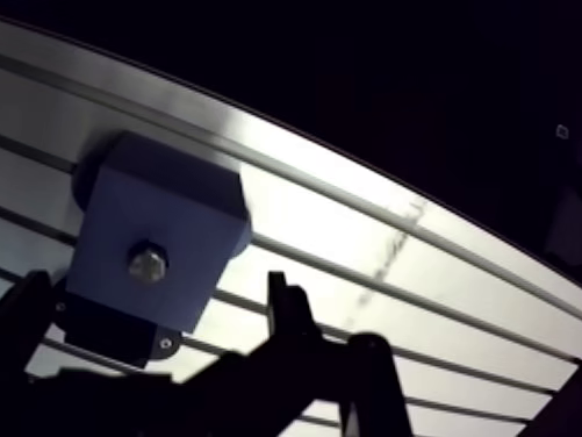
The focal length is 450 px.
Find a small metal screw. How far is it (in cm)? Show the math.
Position in the image: (148, 266)
Opposite edges: (131, 257), (165, 275)
Size in the image = √((165 − 131)² + (275 − 257)²) = 38 px
Actual size ≈ 1.9 cm
Depth = focal length × actual size / size in the image = 450 × 1.9 / 38 = 22.5 cm
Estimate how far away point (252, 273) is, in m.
0.306
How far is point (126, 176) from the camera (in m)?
0.200
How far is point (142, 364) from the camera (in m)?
0.318
